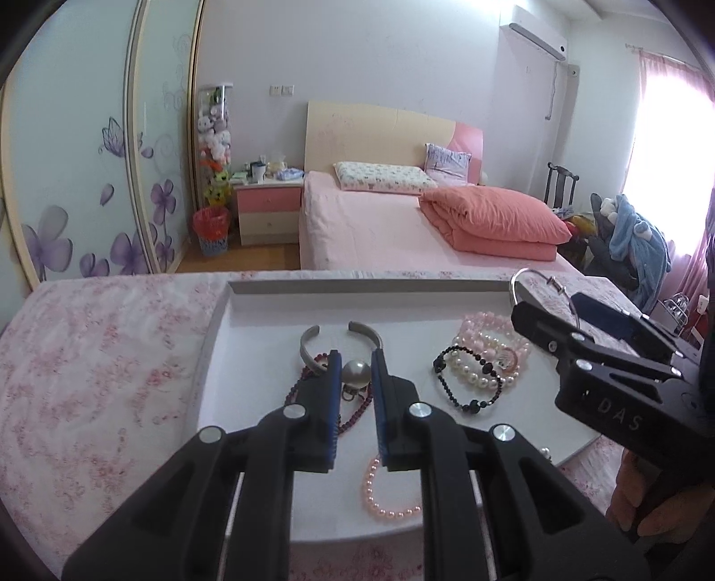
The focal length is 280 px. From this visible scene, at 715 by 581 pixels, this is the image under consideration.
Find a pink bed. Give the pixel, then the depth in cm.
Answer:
(402, 224), 129.0 cm

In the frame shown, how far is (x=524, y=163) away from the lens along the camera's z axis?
7.337 ft

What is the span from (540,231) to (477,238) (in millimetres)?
353

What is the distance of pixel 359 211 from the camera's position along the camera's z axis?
1354mm

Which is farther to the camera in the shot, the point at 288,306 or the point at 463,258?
the point at 463,258

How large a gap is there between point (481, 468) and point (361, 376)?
0.227 feet

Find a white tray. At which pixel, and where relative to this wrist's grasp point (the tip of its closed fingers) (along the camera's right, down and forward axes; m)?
[268, 331], offset (-0.078, 0.000, 0.104)

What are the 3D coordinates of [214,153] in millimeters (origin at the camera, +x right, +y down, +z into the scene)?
(-977, -951, 1527)

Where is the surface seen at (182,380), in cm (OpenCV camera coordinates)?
(-13.9, 7.1, 18.0)

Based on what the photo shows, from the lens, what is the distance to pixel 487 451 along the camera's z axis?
0.200 ft

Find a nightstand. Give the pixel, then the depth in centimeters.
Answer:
(266,210), 172.7 centimeters

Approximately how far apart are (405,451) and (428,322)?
0.21m

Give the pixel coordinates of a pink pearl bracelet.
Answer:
[389,501]

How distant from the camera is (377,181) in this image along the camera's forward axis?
1.61 m

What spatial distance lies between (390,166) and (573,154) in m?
2.08

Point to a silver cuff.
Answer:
(304, 352)

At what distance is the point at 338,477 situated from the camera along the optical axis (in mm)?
141

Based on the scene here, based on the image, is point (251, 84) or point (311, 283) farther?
point (251, 84)

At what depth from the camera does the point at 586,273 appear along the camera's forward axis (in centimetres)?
156.2

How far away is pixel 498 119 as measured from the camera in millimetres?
1918

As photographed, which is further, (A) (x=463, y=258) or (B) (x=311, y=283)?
(A) (x=463, y=258)

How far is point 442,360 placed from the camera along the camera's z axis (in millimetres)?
215

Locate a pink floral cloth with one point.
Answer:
[98, 358]
